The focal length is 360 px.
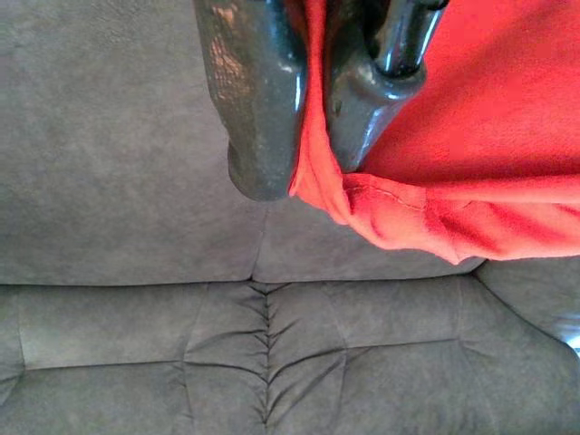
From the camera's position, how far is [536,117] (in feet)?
0.30

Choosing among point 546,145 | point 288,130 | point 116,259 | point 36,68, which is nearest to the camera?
point 288,130

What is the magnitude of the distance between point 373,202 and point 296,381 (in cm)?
65.4

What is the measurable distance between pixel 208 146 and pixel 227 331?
38.2cm

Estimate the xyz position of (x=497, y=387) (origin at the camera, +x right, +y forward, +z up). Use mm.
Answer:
(388, 677, -325)

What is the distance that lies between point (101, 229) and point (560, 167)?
51.5 cm

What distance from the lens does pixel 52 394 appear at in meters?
0.56

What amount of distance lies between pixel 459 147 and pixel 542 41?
1.50 inches

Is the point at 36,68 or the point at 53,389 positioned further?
the point at 53,389

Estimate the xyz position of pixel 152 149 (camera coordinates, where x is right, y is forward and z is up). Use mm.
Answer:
(-157, 400, 75)

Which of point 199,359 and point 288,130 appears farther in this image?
point 199,359

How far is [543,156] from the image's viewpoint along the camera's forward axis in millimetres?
92

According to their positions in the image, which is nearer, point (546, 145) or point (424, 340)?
point (546, 145)

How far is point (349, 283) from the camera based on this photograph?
0.71m

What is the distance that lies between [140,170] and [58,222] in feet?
0.48

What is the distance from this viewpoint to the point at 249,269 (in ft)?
2.20

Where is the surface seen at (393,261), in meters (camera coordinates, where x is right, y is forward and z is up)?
(0.187, 0.665, -0.084)

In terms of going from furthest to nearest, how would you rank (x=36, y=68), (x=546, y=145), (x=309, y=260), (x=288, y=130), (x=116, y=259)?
(x=309, y=260) → (x=116, y=259) → (x=36, y=68) → (x=546, y=145) → (x=288, y=130)

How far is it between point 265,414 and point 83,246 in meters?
0.42

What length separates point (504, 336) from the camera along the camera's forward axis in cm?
71.1

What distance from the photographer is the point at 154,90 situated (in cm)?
35.8

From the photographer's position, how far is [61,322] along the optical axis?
0.59m

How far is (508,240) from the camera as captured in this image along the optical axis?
89 mm
